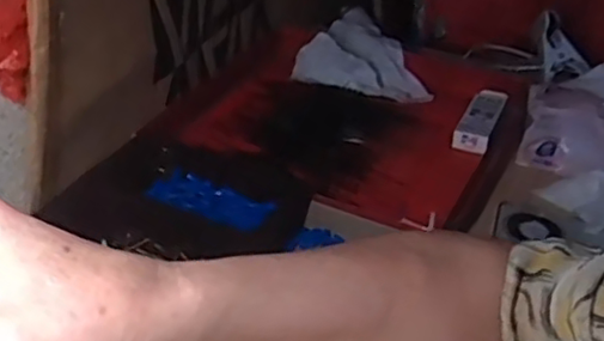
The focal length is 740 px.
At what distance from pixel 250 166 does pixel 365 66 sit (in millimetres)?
233

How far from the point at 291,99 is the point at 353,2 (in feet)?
0.832

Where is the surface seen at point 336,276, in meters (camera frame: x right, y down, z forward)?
(0.016, 0.049, 0.344)

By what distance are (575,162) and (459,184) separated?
128 millimetres

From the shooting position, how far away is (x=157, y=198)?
0.718 meters

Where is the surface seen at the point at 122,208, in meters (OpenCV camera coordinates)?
(-0.172, 0.037, 0.708)

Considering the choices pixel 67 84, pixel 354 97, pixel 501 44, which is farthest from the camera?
pixel 501 44

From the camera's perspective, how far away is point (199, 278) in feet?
0.978

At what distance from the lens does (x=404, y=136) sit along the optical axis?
0.878 m

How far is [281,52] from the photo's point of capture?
3.316 ft

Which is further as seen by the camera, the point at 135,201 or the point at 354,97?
the point at 354,97

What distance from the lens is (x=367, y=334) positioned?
1.171 feet

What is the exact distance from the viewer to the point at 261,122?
883 mm

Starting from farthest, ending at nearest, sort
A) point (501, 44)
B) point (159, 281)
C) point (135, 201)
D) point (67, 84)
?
point (501, 44)
point (135, 201)
point (67, 84)
point (159, 281)

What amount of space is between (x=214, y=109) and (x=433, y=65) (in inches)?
12.94

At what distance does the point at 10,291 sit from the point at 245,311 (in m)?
0.093

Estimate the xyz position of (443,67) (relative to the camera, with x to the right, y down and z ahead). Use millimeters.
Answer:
(195, -142, 1028)

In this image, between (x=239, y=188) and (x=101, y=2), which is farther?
(x=239, y=188)

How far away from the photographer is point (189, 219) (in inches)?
27.43

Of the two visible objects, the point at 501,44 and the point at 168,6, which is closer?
the point at 168,6

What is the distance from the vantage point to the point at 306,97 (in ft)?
3.093

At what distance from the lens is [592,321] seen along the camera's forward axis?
36.1cm
